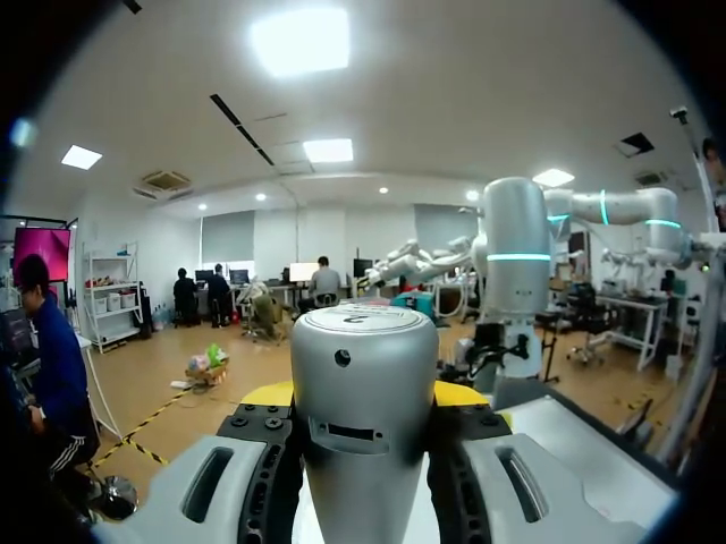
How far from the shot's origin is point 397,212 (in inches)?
190.87

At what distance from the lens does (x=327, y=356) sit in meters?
0.067

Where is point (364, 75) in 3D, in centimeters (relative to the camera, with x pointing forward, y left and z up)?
(139.7, 3.4, 164.2)

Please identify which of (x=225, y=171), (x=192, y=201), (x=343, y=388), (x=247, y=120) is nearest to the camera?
(x=343, y=388)

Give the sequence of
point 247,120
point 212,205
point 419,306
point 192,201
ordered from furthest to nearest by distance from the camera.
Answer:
point 212,205 → point 192,201 → point 247,120 → point 419,306

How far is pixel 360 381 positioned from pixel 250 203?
5166mm

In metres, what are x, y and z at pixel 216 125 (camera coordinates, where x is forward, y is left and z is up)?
(1.710, 1.576, 1.604)

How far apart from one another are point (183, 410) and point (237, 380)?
2.499 feet

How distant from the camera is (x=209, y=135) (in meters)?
1.856

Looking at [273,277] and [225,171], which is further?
[273,277]

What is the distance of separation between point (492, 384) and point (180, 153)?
138.28 inches

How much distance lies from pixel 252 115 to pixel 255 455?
261.1 cm

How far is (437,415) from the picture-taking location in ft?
0.247

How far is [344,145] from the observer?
2656 millimetres

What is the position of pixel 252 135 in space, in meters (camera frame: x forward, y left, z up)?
(2.111, 1.312, 1.637)

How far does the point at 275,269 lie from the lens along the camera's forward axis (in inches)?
186.50

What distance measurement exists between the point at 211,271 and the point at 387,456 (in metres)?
5.421

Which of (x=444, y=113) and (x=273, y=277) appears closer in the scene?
(x=444, y=113)

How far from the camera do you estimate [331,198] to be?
465.6cm

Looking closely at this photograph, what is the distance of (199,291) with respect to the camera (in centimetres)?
413.9

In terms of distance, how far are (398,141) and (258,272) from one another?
3.782m

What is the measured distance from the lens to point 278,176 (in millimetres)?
3449

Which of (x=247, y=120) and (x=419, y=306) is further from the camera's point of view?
(x=247, y=120)
